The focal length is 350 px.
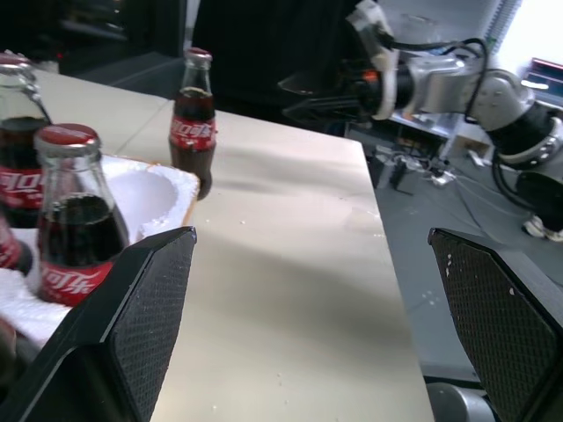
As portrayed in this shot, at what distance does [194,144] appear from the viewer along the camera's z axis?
399mm

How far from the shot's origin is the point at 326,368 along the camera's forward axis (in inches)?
11.49

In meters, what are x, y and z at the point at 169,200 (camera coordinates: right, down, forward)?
(-0.092, -0.010, 0.284)

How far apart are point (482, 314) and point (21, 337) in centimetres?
20.1

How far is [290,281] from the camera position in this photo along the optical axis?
365 mm

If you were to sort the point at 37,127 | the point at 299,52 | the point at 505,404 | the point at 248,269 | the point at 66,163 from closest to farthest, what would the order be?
the point at 505,404
the point at 66,163
the point at 37,127
the point at 248,269
the point at 299,52

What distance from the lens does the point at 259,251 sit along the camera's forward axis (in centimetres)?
39.3

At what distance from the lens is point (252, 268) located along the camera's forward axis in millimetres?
369

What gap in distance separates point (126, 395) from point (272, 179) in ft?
1.565

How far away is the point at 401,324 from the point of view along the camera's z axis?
0.350 metres

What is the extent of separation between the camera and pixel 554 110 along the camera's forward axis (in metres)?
0.363

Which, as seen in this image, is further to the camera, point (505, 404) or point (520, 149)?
point (520, 149)

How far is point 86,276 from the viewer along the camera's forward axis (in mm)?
195

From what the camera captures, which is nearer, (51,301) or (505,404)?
(505,404)

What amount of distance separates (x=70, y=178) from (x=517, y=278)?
18.8 cm

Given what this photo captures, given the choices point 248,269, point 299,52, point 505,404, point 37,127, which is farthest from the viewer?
point 299,52

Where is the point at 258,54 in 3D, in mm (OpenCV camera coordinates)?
(-57, -386, 845)

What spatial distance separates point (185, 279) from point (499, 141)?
406 millimetres

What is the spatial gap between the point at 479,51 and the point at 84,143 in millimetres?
395

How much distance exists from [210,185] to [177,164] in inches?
2.14

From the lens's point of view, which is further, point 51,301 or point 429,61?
point 429,61

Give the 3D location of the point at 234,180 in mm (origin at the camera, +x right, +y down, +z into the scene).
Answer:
(-67, -46, 501)

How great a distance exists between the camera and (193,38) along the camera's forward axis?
85.3cm
